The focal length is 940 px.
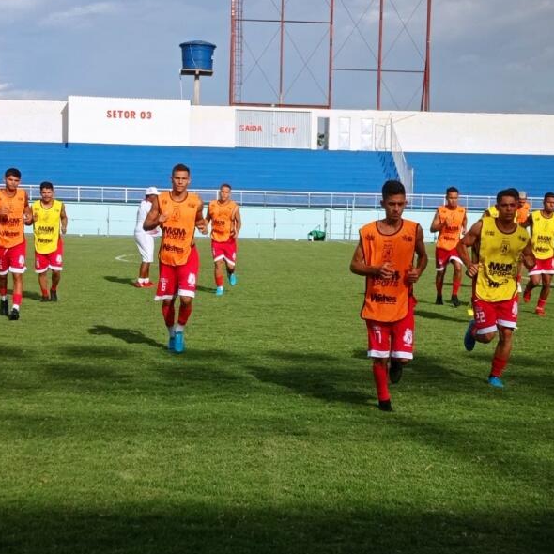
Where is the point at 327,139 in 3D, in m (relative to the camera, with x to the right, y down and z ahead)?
(3.16, -8.64, 58.98)

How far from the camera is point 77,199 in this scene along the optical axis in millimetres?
46617

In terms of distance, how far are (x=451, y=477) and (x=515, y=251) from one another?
3.91m

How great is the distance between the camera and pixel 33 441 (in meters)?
6.40

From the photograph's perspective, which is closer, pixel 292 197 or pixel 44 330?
pixel 44 330

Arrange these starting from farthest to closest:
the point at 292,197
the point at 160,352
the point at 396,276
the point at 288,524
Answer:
the point at 292,197 → the point at 160,352 → the point at 396,276 → the point at 288,524

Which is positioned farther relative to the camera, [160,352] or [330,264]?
[330,264]

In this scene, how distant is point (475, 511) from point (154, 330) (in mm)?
7866

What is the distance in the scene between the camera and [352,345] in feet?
38.0

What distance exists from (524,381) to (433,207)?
3941 centimetres

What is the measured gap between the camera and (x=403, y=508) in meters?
5.15

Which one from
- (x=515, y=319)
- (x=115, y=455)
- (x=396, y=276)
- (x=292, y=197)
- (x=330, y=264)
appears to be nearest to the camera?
(x=115, y=455)

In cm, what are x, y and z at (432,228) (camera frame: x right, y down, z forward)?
(254, -79, 1533)

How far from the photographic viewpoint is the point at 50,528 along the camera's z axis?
4.69 m

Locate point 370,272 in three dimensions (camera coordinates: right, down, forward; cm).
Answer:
(74, -3, 749)

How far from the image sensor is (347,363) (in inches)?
399

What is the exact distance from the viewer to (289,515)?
16.4ft

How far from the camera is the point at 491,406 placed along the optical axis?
7.99 m

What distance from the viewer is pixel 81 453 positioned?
6131 mm

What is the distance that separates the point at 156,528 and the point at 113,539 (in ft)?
0.84

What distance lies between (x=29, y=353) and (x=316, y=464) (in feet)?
17.0

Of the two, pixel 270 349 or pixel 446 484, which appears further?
pixel 270 349

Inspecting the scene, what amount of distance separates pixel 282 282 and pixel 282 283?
24 cm
